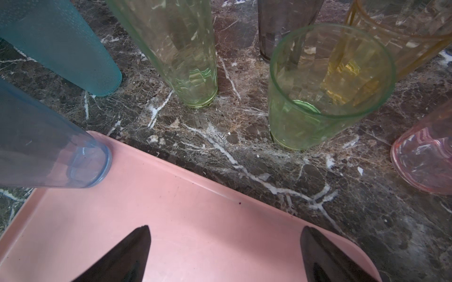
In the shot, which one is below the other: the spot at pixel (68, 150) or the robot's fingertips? The robot's fingertips.
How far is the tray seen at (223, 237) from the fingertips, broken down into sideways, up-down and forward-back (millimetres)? Right: 1 mm, down: 68 mm and forward: 47 mm.
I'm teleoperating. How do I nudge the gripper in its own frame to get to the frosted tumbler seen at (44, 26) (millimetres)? Left: 184 mm, up: 117 mm and forward: 141 mm.
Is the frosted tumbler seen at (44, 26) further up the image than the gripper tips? Yes.
